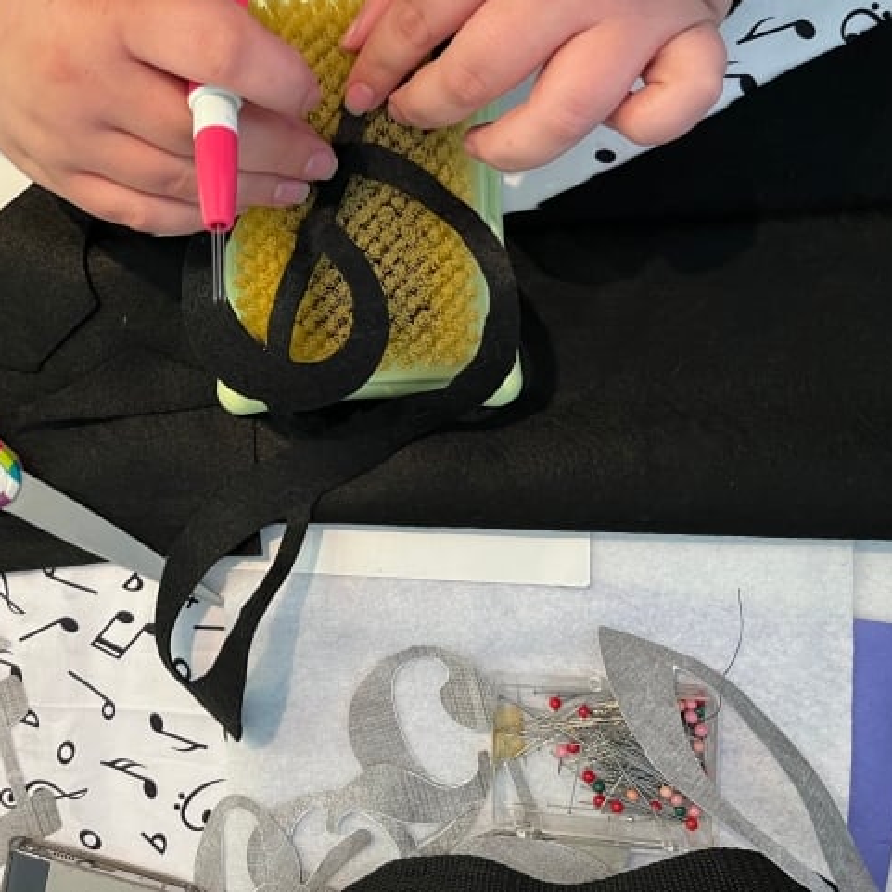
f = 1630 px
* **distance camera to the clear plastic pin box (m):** 0.626
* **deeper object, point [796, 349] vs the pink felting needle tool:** point [796, 349]
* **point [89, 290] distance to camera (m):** 0.627
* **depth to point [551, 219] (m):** 0.622
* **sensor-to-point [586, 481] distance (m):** 0.599
